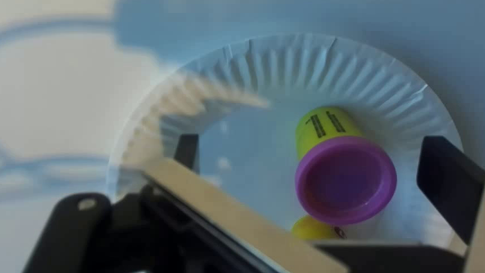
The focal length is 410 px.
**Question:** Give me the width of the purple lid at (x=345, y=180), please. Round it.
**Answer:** I'd put it at 2 inches.

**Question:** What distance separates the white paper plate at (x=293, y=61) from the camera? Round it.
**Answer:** About 9 inches from the camera.

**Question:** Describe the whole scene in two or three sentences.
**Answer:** A white paper plate with a ridged rim sits on a pale surface, partly in bluish shadow. On it is a yellow container with a purple lid, with another small yellow object partly visible beside it. Black gripper parts and a tan bar fill the lower edge of the view.

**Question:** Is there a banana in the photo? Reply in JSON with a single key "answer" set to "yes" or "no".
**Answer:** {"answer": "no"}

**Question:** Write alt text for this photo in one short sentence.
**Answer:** A yellow container with a purple lid lies on a white paper plate, near a black gripper.

